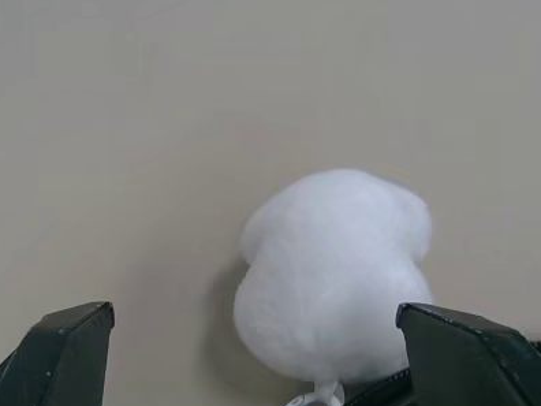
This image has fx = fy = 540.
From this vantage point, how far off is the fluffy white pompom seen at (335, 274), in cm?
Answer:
The camera is 14.0 cm from the fluffy white pompom seen at (335, 274).
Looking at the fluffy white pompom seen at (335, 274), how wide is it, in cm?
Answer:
The fluffy white pompom seen at (335, 274): about 4.9 cm.
